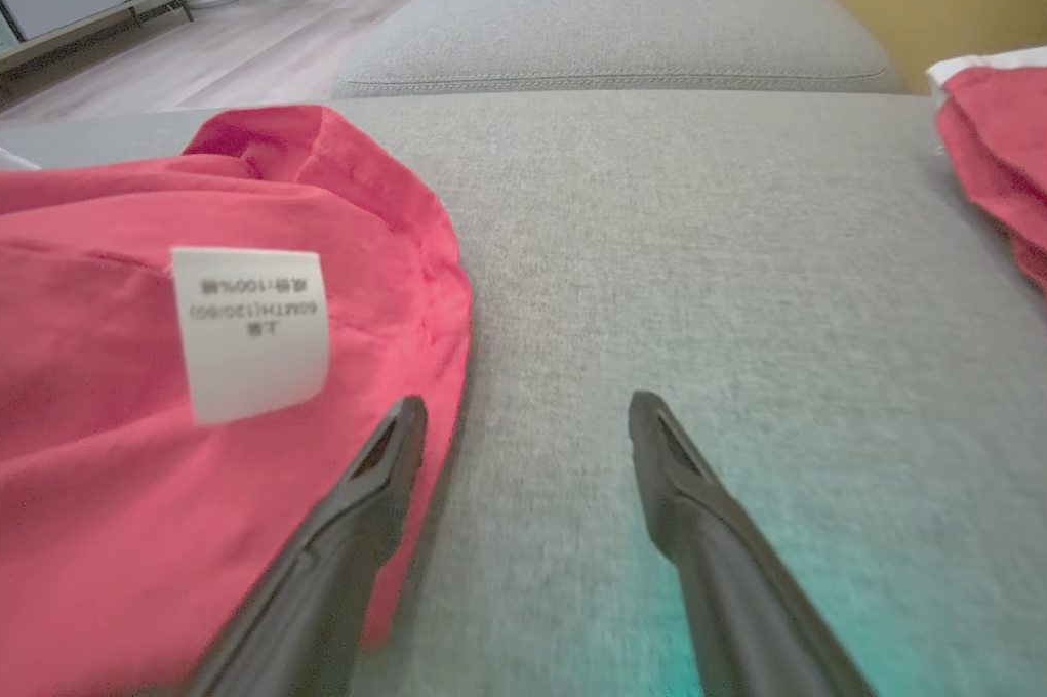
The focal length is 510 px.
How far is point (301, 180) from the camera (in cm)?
17.4
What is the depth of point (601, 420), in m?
0.12
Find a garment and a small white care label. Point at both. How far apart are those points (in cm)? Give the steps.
Garment: pixel (78, 519), depth ~ 9.6 cm
Small white care label: pixel (251, 293), depth ~ 9.5 cm
Offset across the image ~ 5.7 cm
Depth offset = 9.6 - 9.5 = 0.1 cm
Total distance = sqrt(offset across the image**2 + depth offset**2) = sqrt(5.7**2 + 0.1**2) = 5.7 cm
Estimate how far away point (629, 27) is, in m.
0.45
